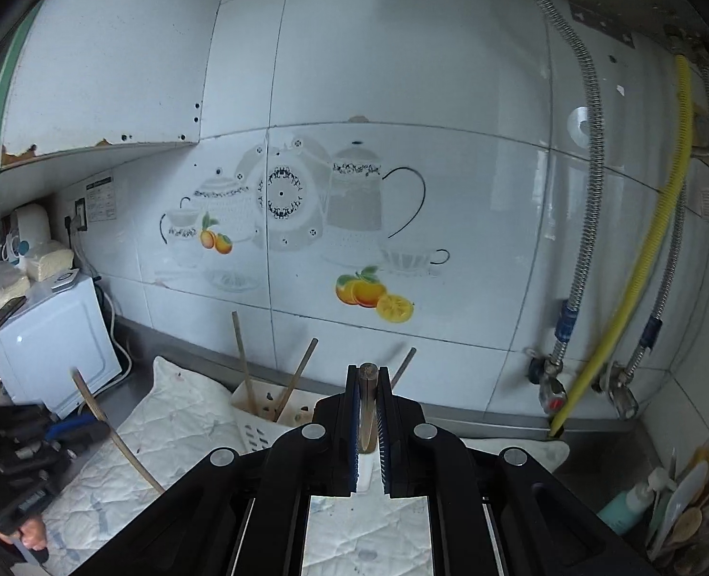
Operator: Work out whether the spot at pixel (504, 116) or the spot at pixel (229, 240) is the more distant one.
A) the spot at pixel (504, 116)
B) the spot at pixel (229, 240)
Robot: B
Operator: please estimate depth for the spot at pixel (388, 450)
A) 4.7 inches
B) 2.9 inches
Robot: B
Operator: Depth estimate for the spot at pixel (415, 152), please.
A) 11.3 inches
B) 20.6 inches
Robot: A
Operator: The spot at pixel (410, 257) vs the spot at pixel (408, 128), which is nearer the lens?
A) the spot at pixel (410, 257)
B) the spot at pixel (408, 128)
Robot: B
